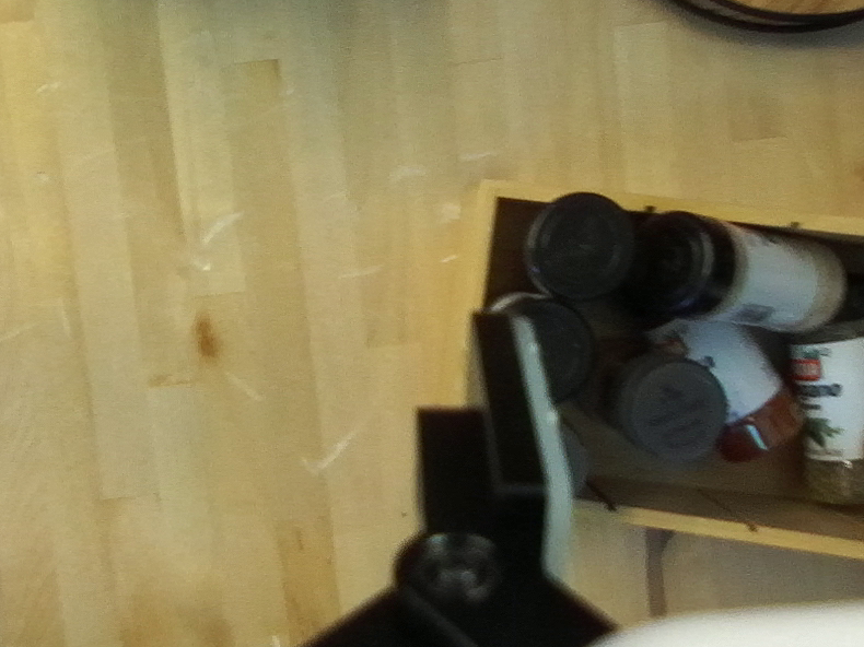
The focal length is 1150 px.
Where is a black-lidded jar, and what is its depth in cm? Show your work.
Position in the image: (740, 274)
Opposite edges: (734, 322), (739, 225)
Apparent size = √((739 - 734)² + (322 - 225)²) = 97 px
Physical size ≈ 4.2 cm
Depth = focal length × physical size / apparent size = 1150 × 4.2 / 97 = 49.8 cm
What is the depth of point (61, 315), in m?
0.58
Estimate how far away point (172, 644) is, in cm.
59.4
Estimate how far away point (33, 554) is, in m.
0.59
